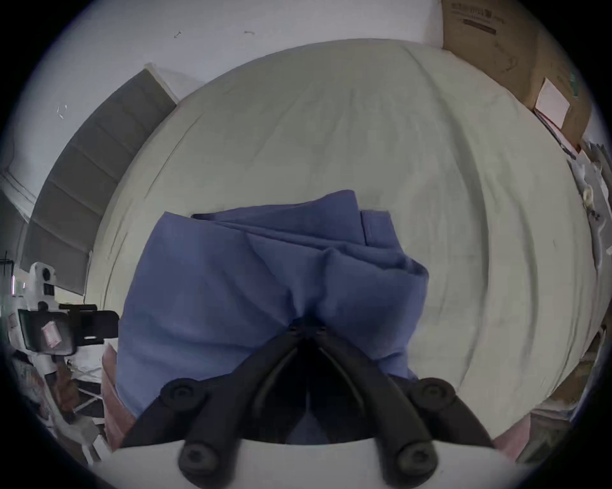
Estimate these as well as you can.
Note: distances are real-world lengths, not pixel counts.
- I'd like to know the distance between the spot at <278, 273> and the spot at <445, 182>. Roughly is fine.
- About 0.16 m.
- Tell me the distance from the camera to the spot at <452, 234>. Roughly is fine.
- About 0.10 m.
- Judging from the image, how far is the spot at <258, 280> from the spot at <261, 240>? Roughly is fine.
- About 0.03 m.
